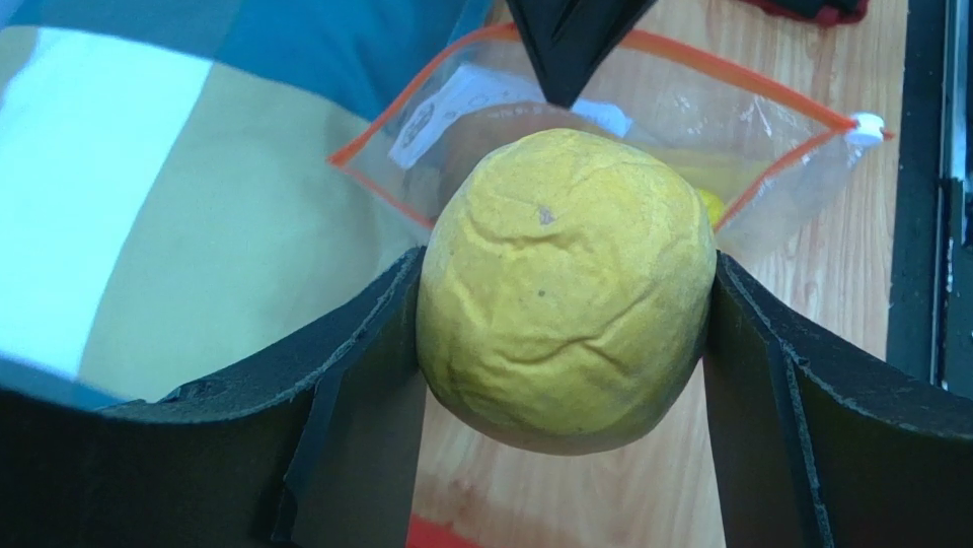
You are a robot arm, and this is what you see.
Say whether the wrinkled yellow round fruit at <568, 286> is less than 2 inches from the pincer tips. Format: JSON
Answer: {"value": true}
